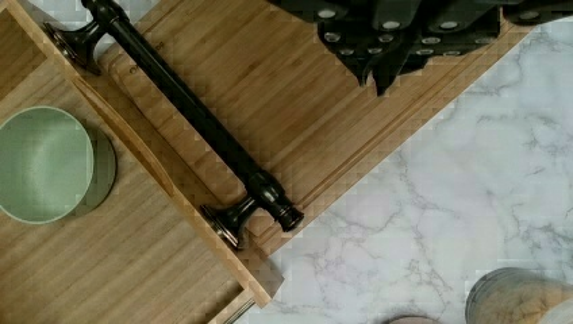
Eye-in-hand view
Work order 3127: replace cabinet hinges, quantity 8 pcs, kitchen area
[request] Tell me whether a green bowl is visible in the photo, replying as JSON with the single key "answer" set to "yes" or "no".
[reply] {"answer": "yes"}
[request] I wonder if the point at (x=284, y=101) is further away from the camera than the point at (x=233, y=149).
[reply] yes
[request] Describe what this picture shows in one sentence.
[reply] A black gripper hovers near a wooden drawer with a black bar handle and a green bowl inside, beside a white marble-patterned surface.
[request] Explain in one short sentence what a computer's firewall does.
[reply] A firewall filters network traffic to block unwanted connections.
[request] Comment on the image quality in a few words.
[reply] Slightly soft, with compression artifacts
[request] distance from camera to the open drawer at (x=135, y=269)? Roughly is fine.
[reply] It's about 0.45 metres away.
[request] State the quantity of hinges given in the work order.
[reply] 8 pcs
